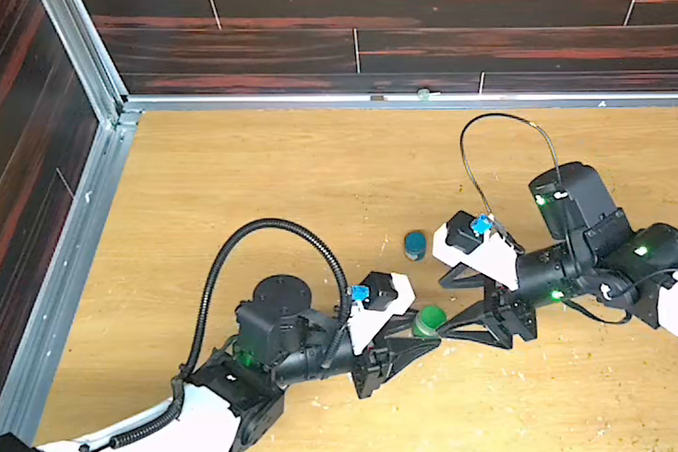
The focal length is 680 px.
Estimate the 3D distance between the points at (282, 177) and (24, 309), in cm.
42.9
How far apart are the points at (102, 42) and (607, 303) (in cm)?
95.9
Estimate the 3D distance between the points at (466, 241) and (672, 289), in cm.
18.7
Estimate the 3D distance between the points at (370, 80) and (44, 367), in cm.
69.0
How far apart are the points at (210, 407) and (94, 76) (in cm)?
77.1
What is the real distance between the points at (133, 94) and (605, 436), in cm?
99.6
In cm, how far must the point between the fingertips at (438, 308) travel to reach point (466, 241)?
14.0
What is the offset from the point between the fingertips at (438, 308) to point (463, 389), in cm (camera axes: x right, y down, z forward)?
4.1, 13.7, 14.4
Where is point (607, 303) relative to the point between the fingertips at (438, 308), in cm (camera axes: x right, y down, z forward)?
14.1, -3.7, -15.6
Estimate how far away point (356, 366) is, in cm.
71.9
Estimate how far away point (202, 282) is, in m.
0.72
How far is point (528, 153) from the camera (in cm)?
117.9
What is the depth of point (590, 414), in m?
0.88
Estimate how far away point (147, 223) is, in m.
1.08
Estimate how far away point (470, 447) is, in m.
0.86
